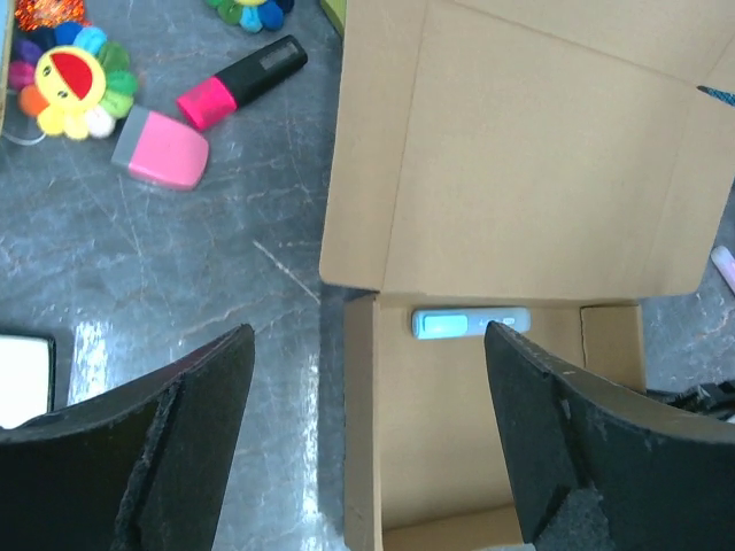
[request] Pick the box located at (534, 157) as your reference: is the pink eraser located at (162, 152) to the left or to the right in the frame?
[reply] left
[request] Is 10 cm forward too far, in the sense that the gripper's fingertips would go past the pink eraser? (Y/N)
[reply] N
